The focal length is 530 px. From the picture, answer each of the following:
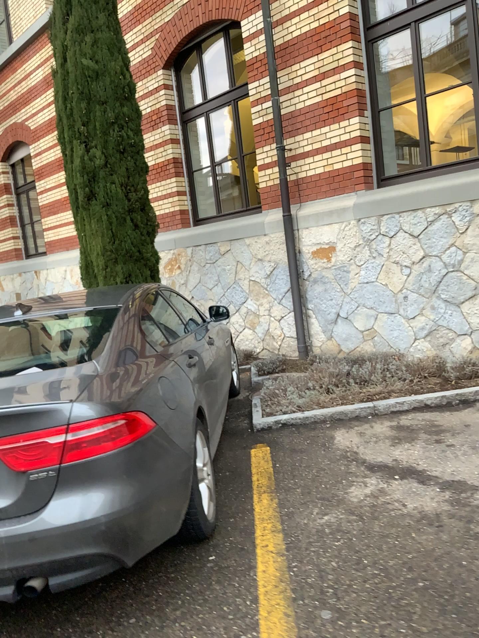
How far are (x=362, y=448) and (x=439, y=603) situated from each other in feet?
5.38

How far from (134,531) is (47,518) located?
0.36m

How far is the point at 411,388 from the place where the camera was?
4648 millimetres

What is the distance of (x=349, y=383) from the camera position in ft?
15.7

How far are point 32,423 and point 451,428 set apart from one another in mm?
2878

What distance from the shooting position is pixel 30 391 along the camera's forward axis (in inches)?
89.3

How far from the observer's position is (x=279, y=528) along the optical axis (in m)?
2.79

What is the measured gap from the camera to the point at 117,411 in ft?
7.75

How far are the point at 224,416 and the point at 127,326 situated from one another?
7.21 feet

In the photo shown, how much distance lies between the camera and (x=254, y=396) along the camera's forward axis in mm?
4793

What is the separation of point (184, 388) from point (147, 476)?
0.60 meters

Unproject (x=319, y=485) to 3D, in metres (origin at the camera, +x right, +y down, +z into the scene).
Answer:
(0.49, 1.05, 3.21)

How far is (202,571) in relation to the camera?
8.23ft

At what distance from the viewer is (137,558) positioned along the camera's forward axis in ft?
8.16

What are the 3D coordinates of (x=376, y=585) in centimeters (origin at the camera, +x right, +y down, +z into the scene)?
(58, 114, 221)

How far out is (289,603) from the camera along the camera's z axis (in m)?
2.19

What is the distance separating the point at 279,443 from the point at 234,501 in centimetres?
96

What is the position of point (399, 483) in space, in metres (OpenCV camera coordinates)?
(0.93, 0.99, 3.08)
